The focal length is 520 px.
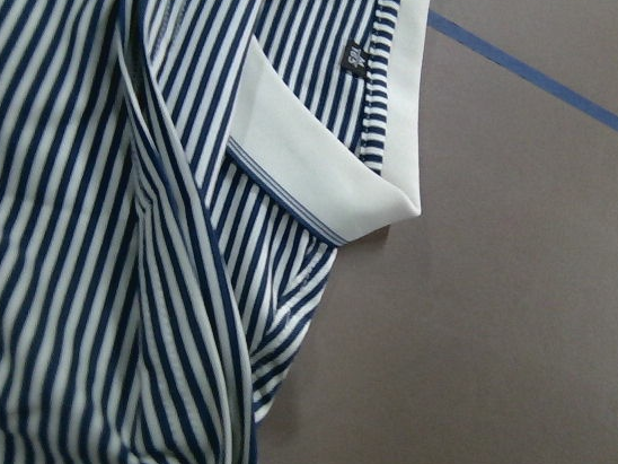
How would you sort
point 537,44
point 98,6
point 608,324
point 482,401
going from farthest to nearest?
point 537,44 → point 608,324 → point 482,401 → point 98,6

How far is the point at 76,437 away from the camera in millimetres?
169

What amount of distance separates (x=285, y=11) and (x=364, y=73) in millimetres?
47

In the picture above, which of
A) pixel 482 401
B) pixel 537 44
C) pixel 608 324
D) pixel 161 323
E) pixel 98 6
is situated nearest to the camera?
pixel 161 323

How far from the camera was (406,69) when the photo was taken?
0.259 meters

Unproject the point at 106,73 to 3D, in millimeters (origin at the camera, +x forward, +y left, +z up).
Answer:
(202, 78, 61)

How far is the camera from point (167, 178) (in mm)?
190

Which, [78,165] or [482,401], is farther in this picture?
[482,401]

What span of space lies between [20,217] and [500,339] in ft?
0.700

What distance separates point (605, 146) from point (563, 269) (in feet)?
0.296

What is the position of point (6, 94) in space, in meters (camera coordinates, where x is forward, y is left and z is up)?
(0.184, 0.106, 0.048)

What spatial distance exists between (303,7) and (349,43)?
2.8 centimetres

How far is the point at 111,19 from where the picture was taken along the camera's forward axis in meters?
0.207

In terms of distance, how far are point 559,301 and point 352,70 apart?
160mm

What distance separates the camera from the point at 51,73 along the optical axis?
0.193 metres

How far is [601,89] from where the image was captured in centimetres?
32.4

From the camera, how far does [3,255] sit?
174 millimetres

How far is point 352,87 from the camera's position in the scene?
0.243 meters

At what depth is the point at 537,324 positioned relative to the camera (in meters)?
0.264

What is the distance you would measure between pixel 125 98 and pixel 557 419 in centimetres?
24.7

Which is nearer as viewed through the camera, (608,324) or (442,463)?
(442,463)

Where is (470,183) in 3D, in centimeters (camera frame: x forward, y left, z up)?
(26.7, -8.3, 2.5)

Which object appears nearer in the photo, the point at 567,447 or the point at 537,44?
the point at 567,447
